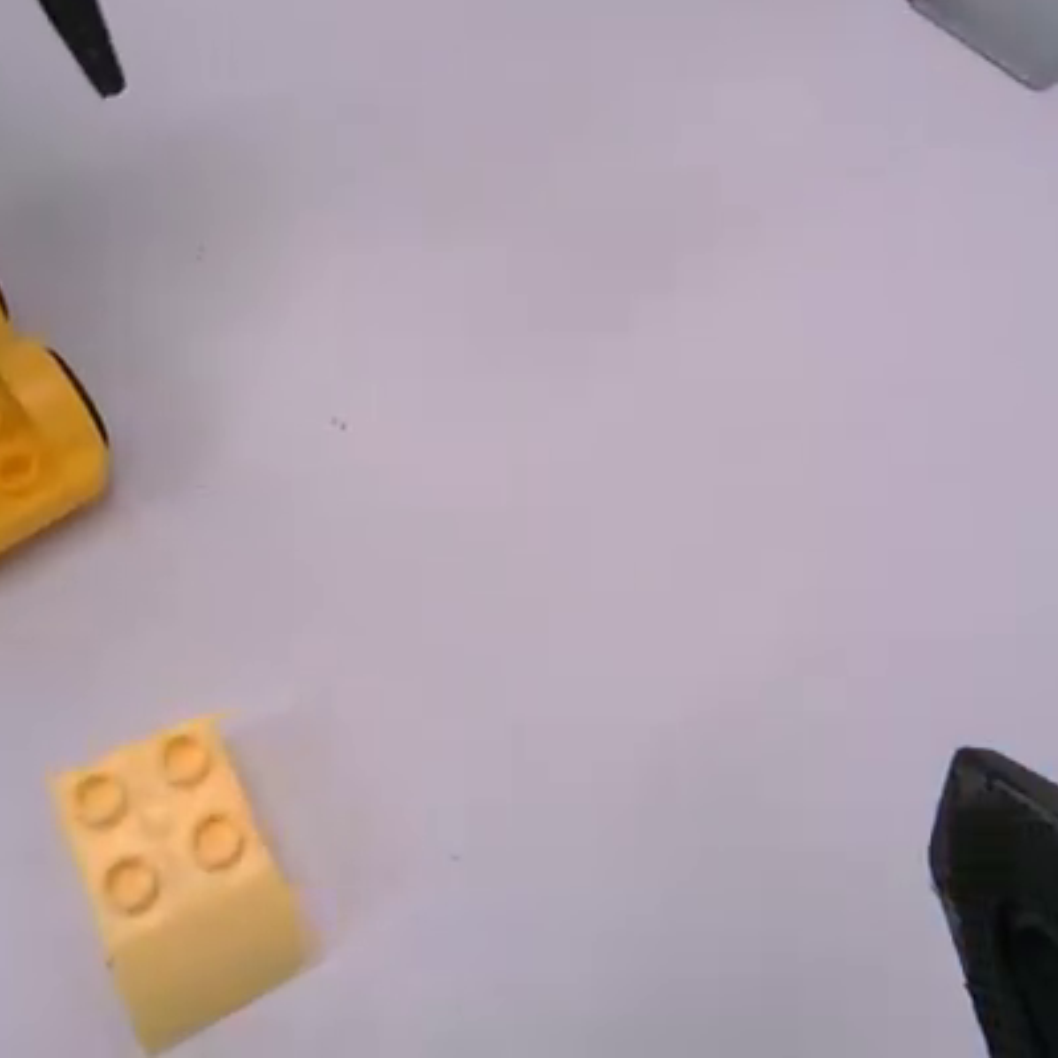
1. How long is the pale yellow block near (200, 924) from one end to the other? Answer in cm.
My estimate is 5.0 cm.
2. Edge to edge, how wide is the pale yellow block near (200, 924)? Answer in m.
Just about 0.030 m.
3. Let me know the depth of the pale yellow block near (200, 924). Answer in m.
Around 0.177 m.
